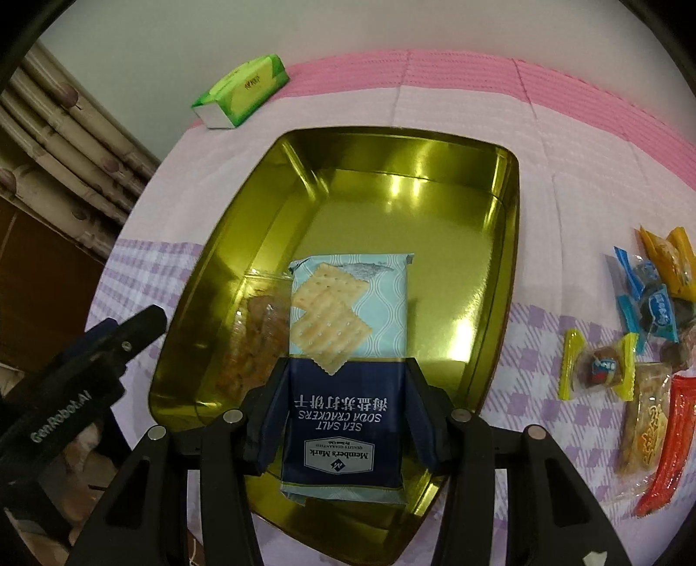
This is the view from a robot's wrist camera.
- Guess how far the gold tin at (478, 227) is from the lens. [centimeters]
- 16.1 centimeters.
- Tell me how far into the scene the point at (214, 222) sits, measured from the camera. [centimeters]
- 23.7 centimeters.
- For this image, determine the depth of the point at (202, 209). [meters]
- 0.253 meters.
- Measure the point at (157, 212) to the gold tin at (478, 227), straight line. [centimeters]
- 38.5 centimeters.
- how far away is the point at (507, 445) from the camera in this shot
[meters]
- 0.064 meters.
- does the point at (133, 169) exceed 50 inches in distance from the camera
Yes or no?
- No.
